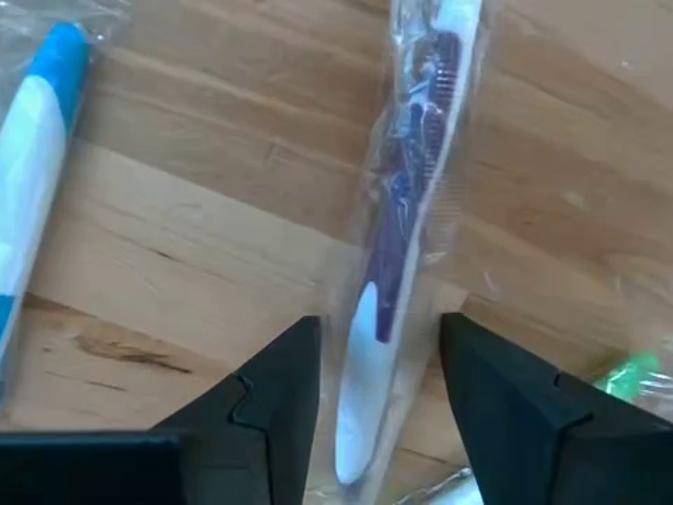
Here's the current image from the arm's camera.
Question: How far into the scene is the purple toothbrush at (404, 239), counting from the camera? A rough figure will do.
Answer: 9 cm.

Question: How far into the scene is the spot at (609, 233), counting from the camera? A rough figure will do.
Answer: 9 cm.

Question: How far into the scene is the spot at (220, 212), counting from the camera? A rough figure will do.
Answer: 9 cm.

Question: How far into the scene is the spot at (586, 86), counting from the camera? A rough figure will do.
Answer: 8 cm.

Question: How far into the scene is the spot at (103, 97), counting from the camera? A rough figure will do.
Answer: 9 cm.

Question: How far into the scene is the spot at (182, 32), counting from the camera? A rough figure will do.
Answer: 8 cm.

